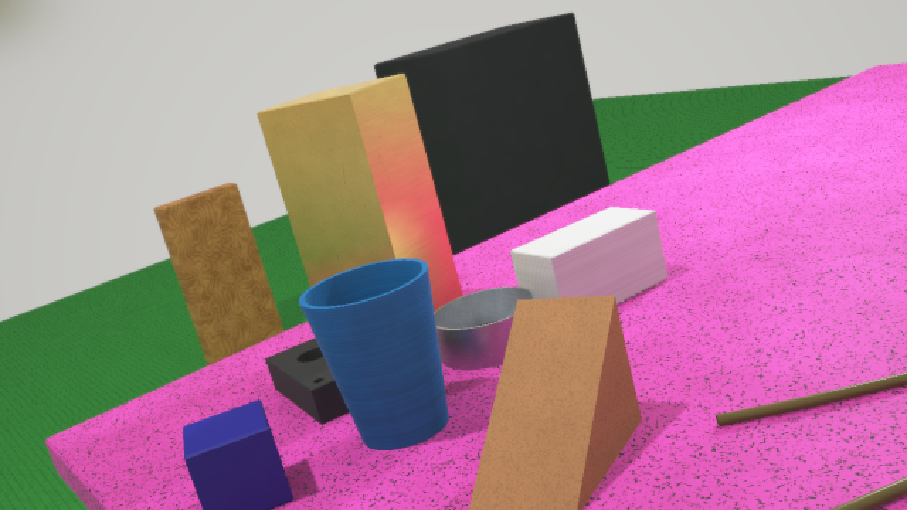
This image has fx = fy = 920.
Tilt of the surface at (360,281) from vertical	7 degrees
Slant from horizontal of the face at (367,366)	83 degrees
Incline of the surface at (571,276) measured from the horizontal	90 degrees
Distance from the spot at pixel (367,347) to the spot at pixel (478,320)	178 millimeters
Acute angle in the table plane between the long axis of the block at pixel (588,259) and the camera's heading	61 degrees
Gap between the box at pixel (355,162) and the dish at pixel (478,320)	8 millimeters
